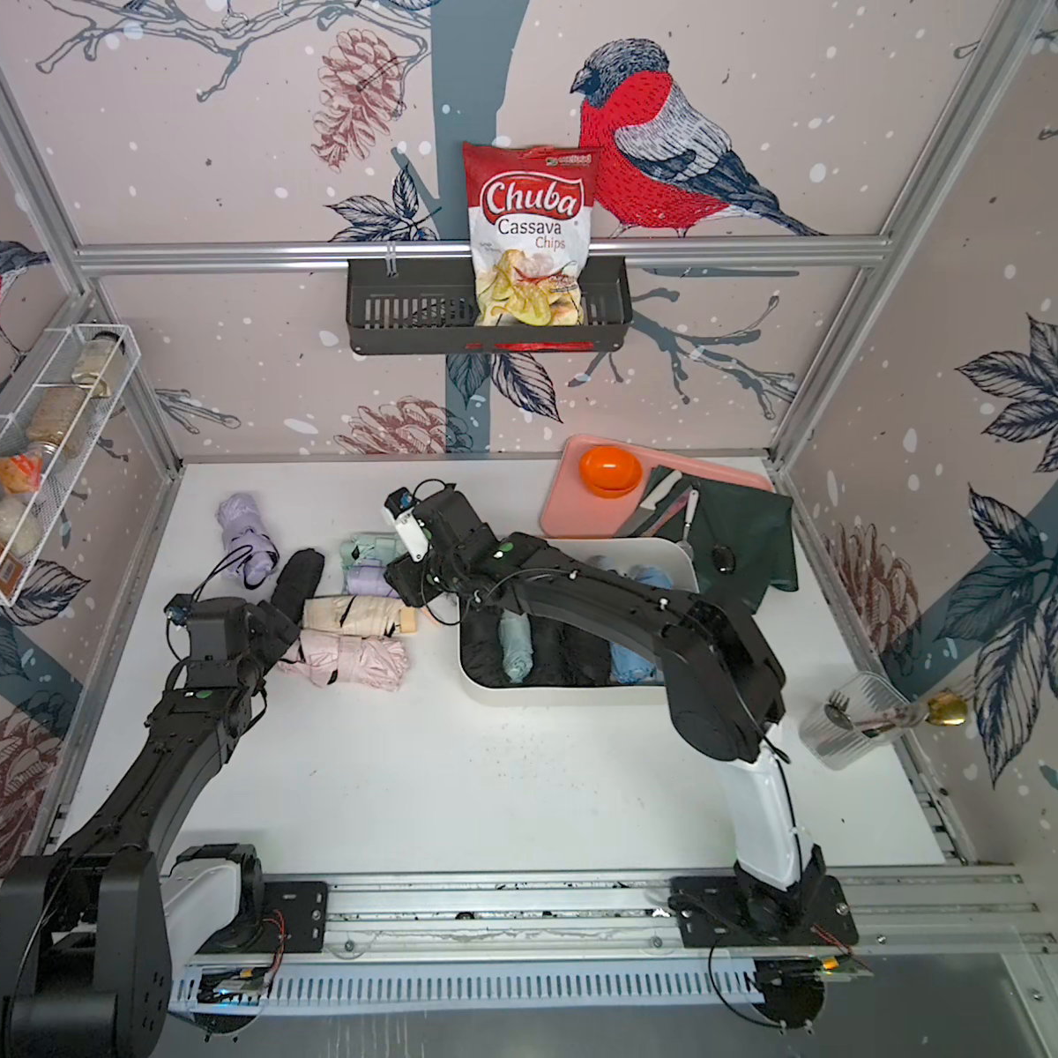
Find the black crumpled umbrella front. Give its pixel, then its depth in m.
(586, 652), 0.911 m
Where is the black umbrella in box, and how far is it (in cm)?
(480, 629), 92.6 cm
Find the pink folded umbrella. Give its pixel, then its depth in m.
(328, 659), 0.908 m
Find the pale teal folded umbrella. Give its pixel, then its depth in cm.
(518, 653), 89.6 cm
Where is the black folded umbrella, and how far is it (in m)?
(553, 641), 0.924 m
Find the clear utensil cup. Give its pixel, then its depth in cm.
(873, 705), 92.2 cm
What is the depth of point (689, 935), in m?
0.731
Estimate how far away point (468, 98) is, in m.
0.829
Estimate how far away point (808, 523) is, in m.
1.183
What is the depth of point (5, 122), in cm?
79.3
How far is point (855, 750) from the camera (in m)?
0.801
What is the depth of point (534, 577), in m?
0.649
